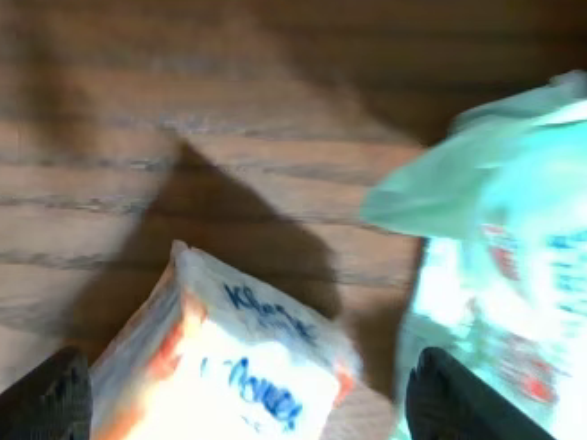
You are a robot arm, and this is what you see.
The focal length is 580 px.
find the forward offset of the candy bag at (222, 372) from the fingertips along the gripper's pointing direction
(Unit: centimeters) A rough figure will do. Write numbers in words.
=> One centimetre
